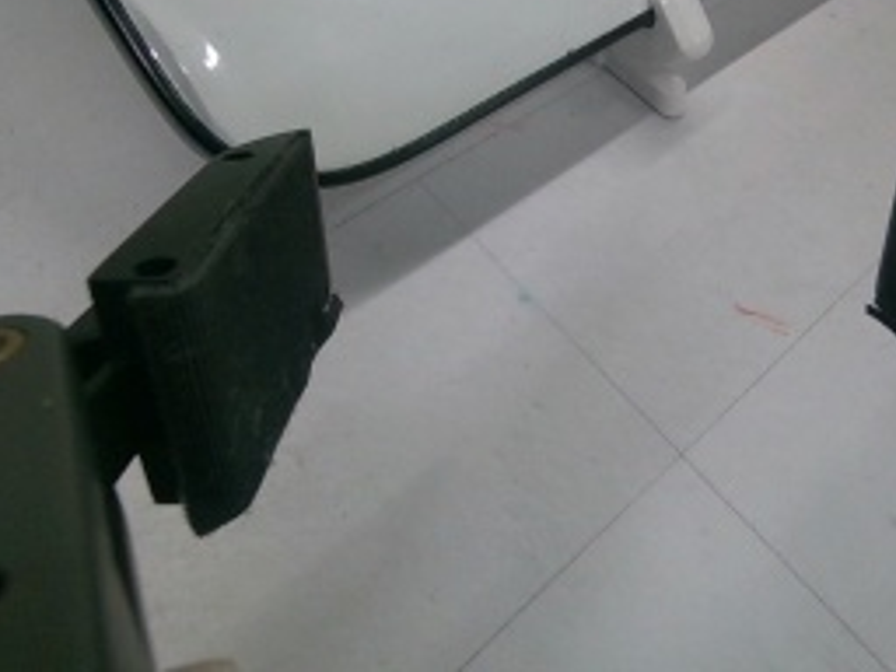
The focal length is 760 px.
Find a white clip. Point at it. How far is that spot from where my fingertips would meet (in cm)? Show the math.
Where the fingertips would meet: at (593, 219), depth ≈ 10.8 cm
White clip: at (645, 57), depth ≈ 20.6 cm
Forward = object depth − fingertip depth = 20.6 − 10.8 = 9.8 cm
Right of the fingertips ≈ 1.8 cm
Down from the fingertips ≈ -4.8 cm
Total distance = √(forward² + right² + down²) = √(9.8² + 1.8² + (-4.8)²) = 11.1 cm
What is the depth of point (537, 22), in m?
0.175
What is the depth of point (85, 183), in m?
0.176
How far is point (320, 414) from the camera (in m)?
0.155
